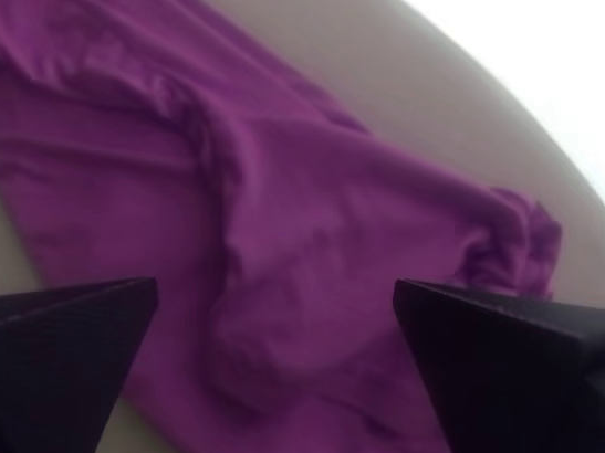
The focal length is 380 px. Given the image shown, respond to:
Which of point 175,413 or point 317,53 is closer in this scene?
point 175,413

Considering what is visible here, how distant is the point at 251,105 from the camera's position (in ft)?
0.631

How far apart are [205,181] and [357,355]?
0.363 ft

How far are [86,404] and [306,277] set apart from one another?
0.117 metres

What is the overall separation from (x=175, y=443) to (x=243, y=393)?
4.8cm

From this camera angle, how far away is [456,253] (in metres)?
0.175

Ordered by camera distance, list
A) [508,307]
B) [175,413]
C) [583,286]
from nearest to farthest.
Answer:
[508,307], [175,413], [583,286]

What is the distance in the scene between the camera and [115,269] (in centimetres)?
17.3

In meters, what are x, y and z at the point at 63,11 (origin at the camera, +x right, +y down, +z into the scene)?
(-0.163, -0.144, 0.191)

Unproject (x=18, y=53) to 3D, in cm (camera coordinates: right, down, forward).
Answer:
(-18.9, -11.2, 18.1)

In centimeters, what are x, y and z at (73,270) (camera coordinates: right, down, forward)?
(-11.9, 2.5, 17.3)

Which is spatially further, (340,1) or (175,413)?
(340,1)

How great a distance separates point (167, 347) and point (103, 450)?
3.02 inches

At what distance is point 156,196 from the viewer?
179 millimetres

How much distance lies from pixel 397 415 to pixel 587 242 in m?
0.185

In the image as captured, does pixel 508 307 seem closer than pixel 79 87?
Yes

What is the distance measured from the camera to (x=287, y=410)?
165 mm

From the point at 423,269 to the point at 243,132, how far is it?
11.1 centimetres

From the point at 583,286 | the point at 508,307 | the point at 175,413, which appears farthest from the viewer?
the point at 583,286

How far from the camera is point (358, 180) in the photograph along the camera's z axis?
0.597ft

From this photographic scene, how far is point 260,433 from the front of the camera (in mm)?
160

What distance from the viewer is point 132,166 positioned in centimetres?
18.0

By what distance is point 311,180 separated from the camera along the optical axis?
0.595 ft
